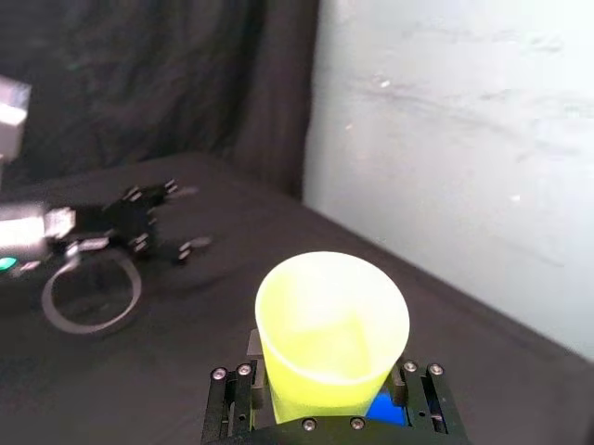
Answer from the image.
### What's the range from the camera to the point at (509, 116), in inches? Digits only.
23.8

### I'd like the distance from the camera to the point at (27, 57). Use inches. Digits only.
24.1

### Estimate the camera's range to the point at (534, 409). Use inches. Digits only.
13.2

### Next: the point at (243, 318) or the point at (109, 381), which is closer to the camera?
point at (109, 381)

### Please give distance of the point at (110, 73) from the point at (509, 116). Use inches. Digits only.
28.2

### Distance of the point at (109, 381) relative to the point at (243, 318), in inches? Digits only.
5.6

